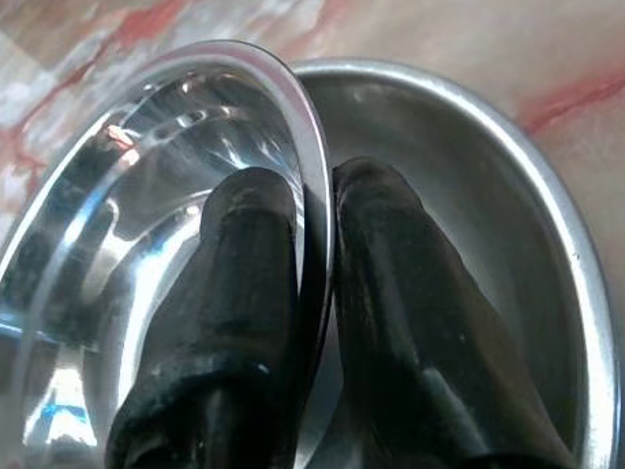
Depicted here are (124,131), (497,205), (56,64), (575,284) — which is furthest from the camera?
(56,64)

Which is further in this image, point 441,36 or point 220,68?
point 441,36

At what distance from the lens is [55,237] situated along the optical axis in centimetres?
18.2

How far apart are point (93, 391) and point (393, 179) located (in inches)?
5.24

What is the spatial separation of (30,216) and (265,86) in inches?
4.25

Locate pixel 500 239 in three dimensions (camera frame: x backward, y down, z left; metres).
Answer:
(-0.129, 0.001, -0.043)

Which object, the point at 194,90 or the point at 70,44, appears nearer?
the point at 194,90

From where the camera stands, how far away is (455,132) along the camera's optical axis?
0.450 feet

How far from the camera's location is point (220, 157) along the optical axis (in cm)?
16.0

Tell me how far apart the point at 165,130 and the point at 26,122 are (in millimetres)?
242

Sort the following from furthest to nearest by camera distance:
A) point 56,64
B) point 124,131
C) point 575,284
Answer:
point 56,64
point 124,131
point 575,284

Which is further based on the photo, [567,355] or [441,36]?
[441,36]

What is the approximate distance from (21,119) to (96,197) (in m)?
0.23

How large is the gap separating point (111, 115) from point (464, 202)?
0.11 metres

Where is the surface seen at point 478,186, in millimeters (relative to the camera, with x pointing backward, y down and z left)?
(-135, -12, -40)

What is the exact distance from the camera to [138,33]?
0.34 meters

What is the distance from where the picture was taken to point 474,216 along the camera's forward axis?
0.14 meters

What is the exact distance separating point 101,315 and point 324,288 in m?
0.13

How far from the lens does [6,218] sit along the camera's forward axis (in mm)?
297

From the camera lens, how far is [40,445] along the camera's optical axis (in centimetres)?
16.5

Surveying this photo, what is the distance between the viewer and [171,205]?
17.8cm

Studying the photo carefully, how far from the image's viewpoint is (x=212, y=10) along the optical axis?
0.30 meters

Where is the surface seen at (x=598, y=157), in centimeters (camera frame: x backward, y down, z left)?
(-14.8, -2.1, -7.5)
